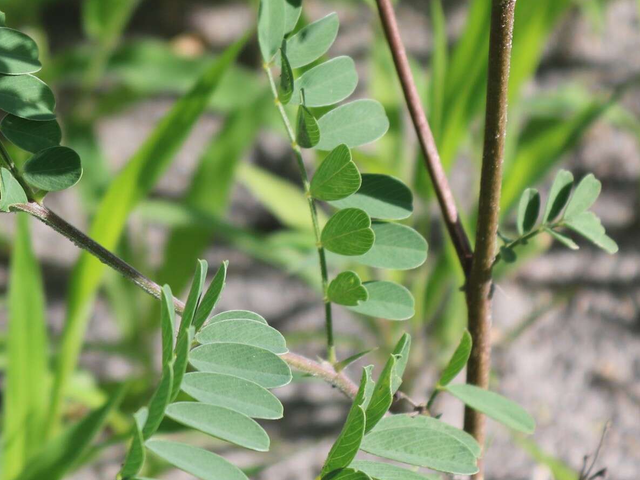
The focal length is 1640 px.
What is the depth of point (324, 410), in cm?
51.1
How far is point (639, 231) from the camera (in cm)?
57.0
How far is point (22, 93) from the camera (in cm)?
27.3
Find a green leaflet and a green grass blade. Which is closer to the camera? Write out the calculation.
Green leaflet: pixel (423, 444), depth ≈ 27.6 cm
Green grass blade: pixel (121, 210), depth ≈ 42.0 cm
Compare the depths: 27.6 < 42.0
Closer to the camera: green leaflet
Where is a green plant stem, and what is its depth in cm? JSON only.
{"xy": [86, 245], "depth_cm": 26.2}
